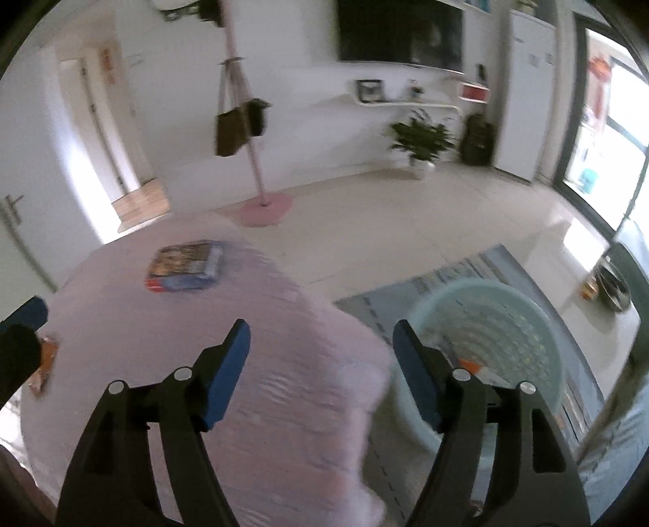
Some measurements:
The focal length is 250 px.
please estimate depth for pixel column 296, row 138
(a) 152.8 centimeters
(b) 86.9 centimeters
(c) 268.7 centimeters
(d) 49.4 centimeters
(a) 152.8 centimeters
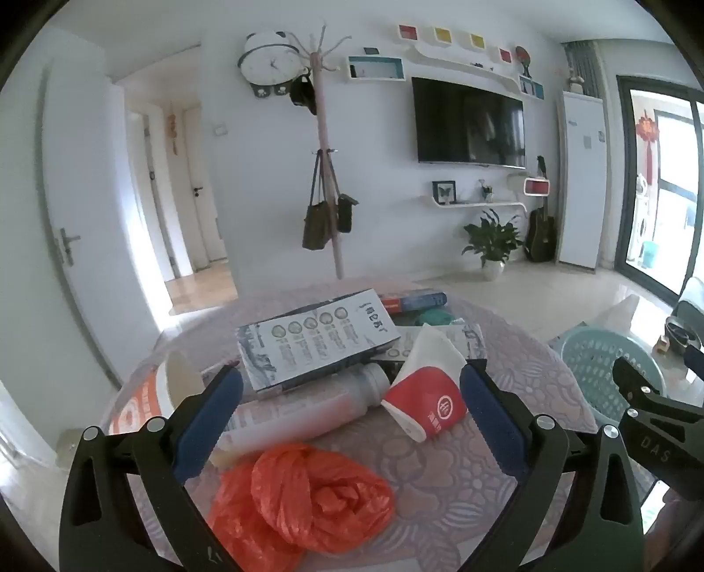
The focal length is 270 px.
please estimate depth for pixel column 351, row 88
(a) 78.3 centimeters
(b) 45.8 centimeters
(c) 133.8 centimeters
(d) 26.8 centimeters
(c) 133.8 centimeters
